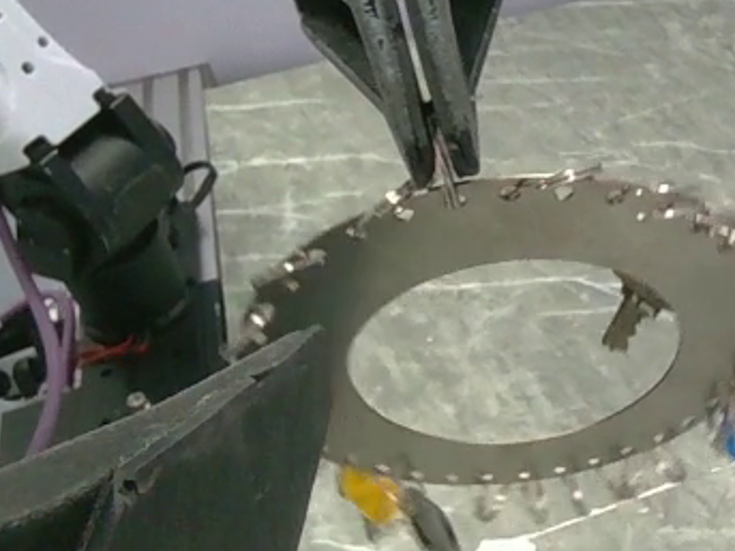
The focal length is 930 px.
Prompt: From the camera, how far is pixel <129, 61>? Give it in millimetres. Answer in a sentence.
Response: Pixel <129, 61> lies at roughly 854 mm from the camera.

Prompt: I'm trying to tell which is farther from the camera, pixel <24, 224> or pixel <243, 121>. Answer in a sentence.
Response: Between pixel <24, 224> and pixel <243, 121>, the greater distance from the camera belongs to pixel <243, 121>.

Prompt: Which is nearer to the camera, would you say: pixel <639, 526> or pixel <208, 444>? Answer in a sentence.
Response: Of pixel <639, 526> and pixel <208, 444>, the lower depth value goes to pixel <208, 444>.

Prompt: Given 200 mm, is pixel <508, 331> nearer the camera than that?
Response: No.

